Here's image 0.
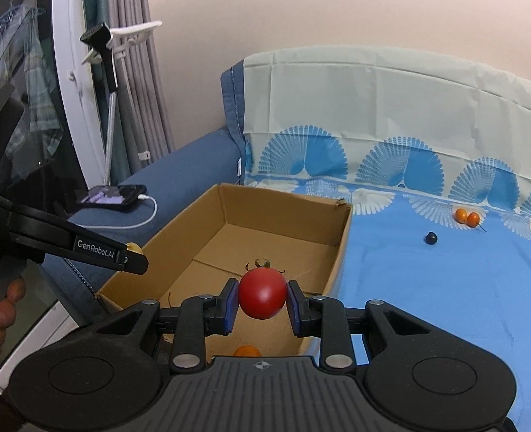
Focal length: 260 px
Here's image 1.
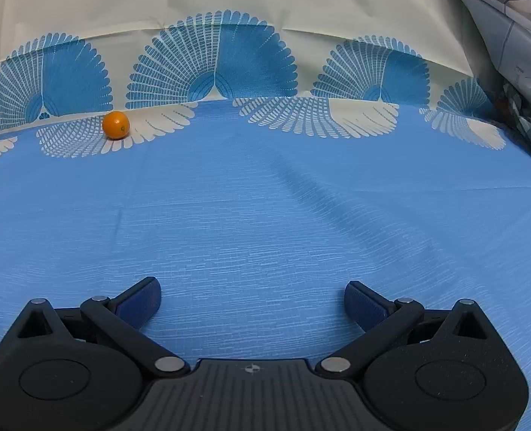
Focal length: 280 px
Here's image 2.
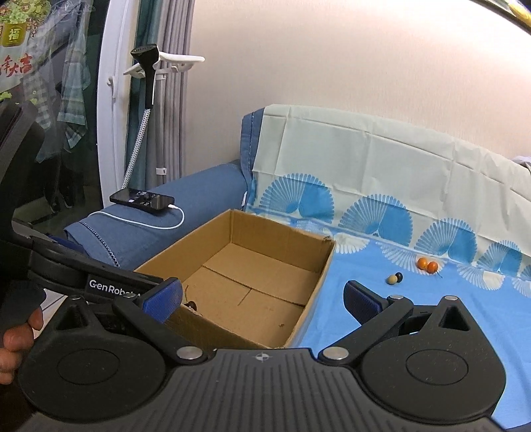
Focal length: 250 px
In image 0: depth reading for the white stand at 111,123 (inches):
28.6
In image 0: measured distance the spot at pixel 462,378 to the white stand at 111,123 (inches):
37.9
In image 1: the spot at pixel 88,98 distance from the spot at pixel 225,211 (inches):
13.7
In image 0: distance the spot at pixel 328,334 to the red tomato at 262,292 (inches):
2.2
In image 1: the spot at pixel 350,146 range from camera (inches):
11.9
